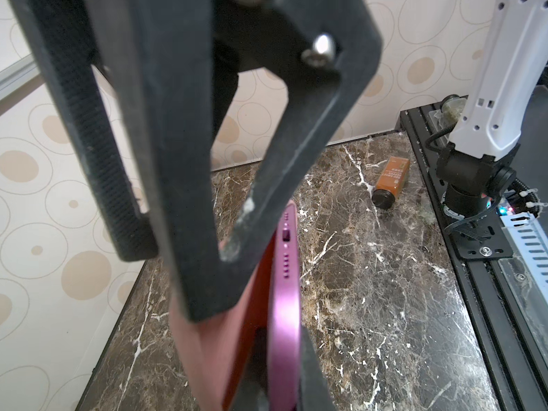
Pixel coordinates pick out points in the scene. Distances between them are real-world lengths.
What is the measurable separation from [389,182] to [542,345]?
292 mm

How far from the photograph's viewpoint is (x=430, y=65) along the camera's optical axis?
538mm

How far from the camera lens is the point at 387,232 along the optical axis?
17.54 inches

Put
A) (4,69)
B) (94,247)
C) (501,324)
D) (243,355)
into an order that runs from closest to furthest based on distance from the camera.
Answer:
(243,355), (501,324), (4,69), (94,247)

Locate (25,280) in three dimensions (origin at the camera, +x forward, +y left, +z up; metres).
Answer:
(0.464, 0.483, -0.137)

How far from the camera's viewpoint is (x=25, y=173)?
0.479m

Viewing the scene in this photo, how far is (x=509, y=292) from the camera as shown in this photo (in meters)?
0.325

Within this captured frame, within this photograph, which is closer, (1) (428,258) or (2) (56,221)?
(1) (428,258)

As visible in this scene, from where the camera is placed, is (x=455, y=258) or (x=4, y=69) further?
(x=4, y=69)

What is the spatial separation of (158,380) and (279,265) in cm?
52.8

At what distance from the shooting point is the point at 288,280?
64mm

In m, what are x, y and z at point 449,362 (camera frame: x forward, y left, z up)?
(0.309, -0.238, -0.200)

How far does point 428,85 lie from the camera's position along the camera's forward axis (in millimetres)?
570

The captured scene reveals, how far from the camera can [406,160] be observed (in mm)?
474

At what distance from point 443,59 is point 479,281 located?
0.466m

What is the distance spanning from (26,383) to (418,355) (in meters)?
0.690

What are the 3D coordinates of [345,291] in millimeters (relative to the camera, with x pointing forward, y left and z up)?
(413, -128, -144)

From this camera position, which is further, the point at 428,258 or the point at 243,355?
the point at 428,258

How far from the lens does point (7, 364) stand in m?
0.429

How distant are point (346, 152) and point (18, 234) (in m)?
0.725

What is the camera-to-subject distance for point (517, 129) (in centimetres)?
27.5

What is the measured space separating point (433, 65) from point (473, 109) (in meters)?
0.347

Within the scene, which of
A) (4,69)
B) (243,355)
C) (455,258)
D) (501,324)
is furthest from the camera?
(4,69)
